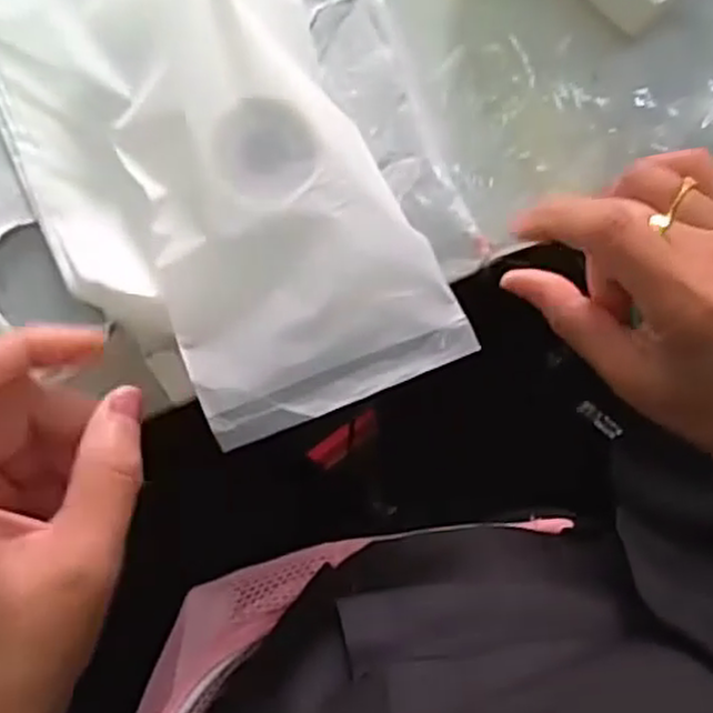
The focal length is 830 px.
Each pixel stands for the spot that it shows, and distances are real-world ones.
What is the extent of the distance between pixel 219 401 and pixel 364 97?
0.483 ft

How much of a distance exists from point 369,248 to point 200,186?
0.068 m

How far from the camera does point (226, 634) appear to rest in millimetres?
415

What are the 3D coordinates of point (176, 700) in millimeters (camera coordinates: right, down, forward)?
(-85, 164, 404)

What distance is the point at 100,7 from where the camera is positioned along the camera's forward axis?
345 mm

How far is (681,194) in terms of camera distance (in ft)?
1.038

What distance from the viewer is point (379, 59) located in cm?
37.2

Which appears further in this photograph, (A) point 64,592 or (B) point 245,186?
(B) point 245,186

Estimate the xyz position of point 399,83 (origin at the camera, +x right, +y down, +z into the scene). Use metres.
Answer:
(0.020, -0.120, 0.372)

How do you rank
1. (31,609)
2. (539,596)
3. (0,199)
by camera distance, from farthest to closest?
1. (0,199)
2. (539,596)
3. (31,609)

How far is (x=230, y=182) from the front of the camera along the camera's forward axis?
1.082 feet

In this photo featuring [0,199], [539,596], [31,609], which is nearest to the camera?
[31,609]

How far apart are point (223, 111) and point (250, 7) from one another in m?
0.047

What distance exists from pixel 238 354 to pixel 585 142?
0.187m

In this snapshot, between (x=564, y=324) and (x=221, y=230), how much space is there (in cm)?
14.2

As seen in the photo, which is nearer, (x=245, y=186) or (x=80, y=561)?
(x=80, y=561)

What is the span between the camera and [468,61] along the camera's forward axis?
377 mm

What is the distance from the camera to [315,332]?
0.330 meters

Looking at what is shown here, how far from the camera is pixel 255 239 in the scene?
1.074ft

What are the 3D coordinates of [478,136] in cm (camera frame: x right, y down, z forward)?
(5.6, -10.0, 37.8)

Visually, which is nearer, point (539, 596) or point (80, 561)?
point (80, 561)

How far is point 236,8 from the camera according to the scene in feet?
1.118

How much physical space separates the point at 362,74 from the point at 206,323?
0.435 ft
